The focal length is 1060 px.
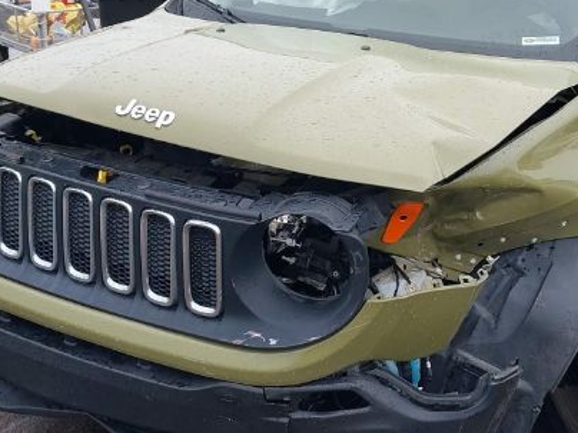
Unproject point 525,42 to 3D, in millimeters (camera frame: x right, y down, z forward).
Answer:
(785, -579, 3464)

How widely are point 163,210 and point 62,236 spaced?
353mm

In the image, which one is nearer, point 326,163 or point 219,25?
point 326,163

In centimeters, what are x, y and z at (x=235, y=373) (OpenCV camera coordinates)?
(-13, 38, 255)

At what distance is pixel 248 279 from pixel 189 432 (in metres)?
0.41

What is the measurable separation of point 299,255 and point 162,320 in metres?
0.39

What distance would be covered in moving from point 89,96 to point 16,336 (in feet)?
2.22

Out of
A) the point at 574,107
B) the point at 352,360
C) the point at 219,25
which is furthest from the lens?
the point at 219,25

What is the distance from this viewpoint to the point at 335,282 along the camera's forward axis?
2.68m

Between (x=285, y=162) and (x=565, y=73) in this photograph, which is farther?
(x=565, y=73)

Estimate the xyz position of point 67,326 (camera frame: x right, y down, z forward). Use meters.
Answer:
(-0.57, 0.28, 2.77)

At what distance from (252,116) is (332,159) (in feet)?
0.93

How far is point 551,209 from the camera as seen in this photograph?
281 cm

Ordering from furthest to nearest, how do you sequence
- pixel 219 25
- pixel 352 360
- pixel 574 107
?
pixel 219 25 → pixel 574 107 → pixel 352 360

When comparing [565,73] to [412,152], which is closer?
[412,152]

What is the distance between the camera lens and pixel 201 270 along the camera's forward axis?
264cm

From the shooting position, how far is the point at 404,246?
2.62 meters

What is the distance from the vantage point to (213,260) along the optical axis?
2620mm

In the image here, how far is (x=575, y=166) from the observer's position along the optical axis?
2906mm

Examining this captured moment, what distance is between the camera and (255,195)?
8.83 ft

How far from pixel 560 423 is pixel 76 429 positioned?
1645mm

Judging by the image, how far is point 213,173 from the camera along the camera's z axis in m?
2.87

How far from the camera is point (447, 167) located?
8.39ft
